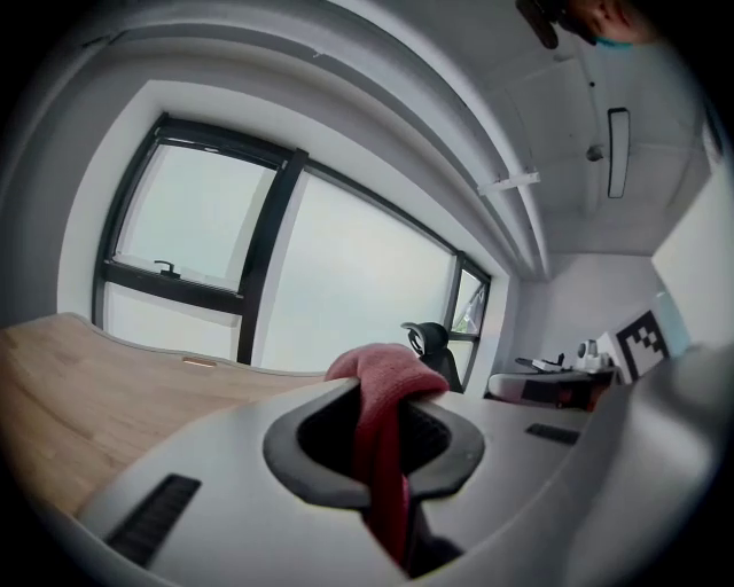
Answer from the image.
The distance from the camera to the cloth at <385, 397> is 7.6 cm.
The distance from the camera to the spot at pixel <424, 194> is 98.0 cm.
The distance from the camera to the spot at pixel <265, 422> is 5.1 cm.
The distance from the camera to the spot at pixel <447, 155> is 84.4 cm.
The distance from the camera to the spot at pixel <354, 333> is 121.5 cm.
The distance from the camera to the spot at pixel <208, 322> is 71.5 cm.
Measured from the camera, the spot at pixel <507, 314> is 205.9 cm away.
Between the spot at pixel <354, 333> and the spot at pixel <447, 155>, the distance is 133.4 cm.
